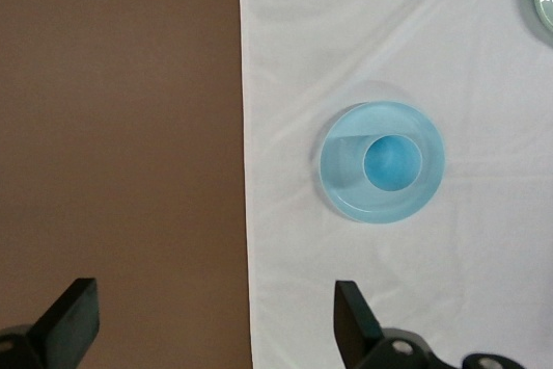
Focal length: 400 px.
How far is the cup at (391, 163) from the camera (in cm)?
56.4
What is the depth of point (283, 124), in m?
0.599
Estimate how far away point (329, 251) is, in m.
0.629
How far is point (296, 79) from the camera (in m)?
0.588
